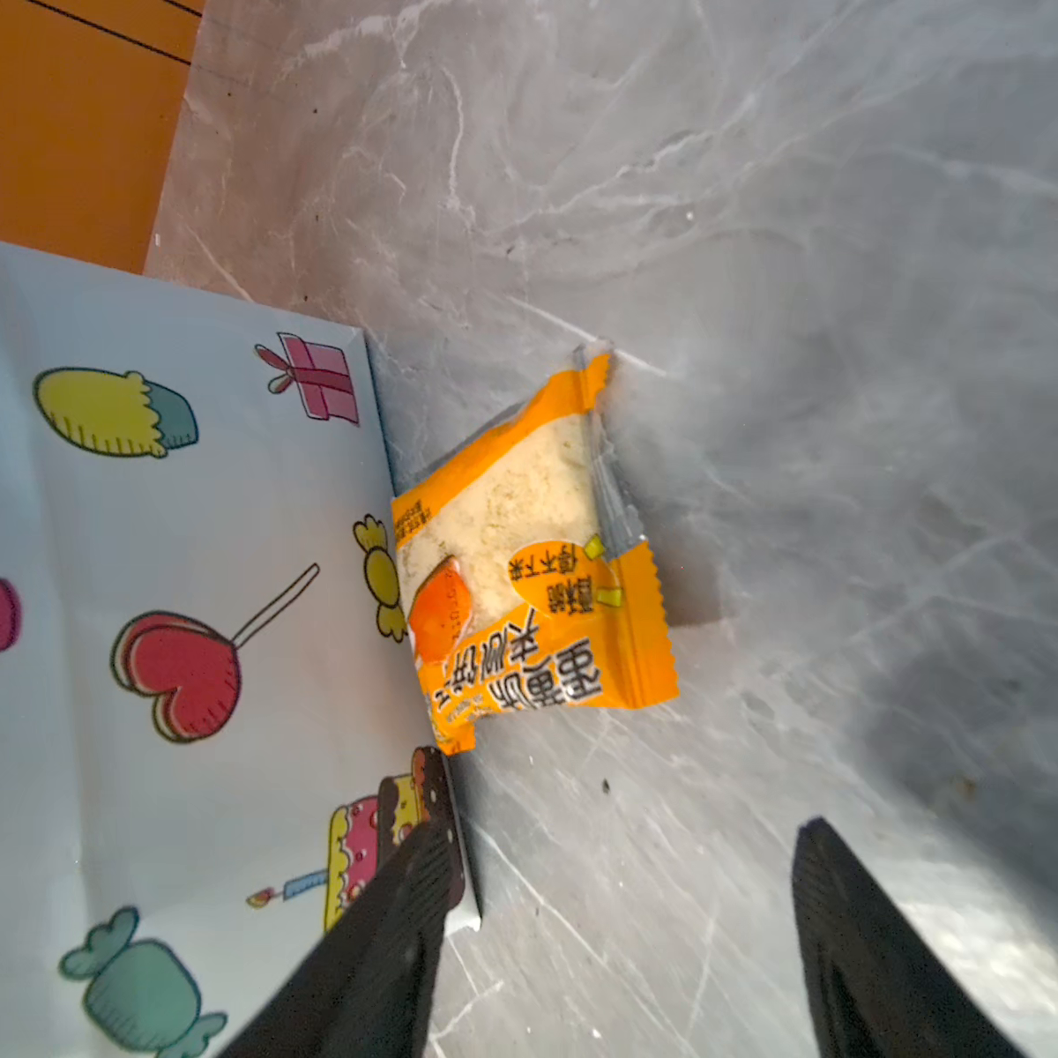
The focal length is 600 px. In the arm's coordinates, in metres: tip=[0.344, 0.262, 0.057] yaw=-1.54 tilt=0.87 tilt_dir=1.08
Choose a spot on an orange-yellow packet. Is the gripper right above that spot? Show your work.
Orange-yellow packet: at (524, 548)
Spot straight below the gripper: (753, 760)
Gap right in the image: about -0.054 m
Gap up in the image: about 0.038 m
Image right, in the arm's axes = (cos(yaw), sin(yaw)) = (cos(-1.54), sin(-1.54)) = (0.031, -1.000)
Image up, in the arm's axes = (-sin(yaw), cos(yaw)) = (1.000, 0.031)
Move = gap right * image right + gap up * image up = -0.054 * (0.031, -1.000) + 0.038 * (1.000, 0.031) = (0.036, 0.055) m
Goal = tip + move = (0.344, 0.262) + (0.036, 0.055) = (0.380, 0.317) m
Length of the move = sqrt(0.036^2 + 0.055^2) = 0.066 m
Lined up (within 0.02 m)? 0.066 >= 0.02, so no
